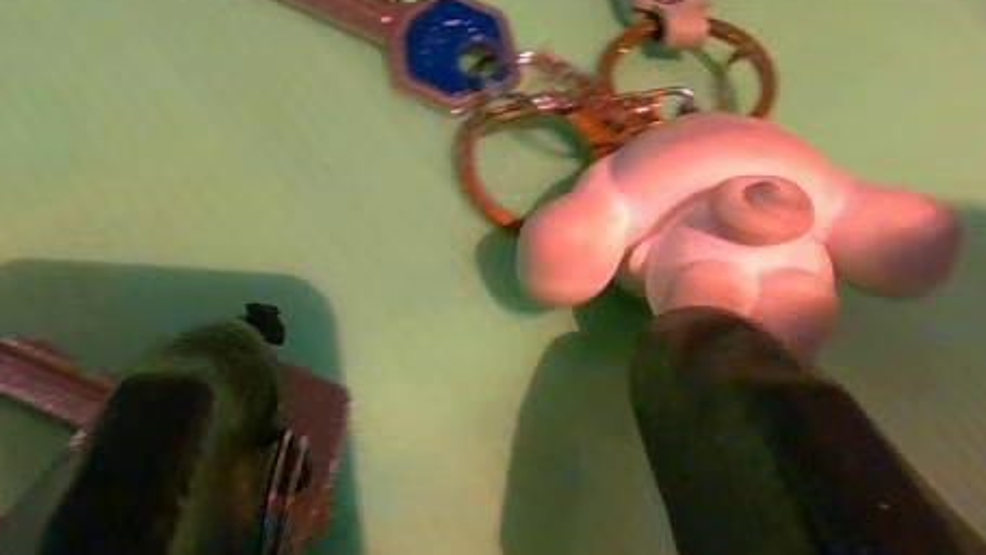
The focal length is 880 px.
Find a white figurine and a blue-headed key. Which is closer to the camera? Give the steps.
White figurine: at (716, 209), depth ≈ 11.5 cm
Blue-headed key: at (451, 55), depth ≈ 14.6 cm
Compare the depths: 11.5 < 14.6
Closer: white figurine
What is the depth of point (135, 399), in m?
0.08
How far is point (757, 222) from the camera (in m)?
0.11
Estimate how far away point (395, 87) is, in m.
0.14
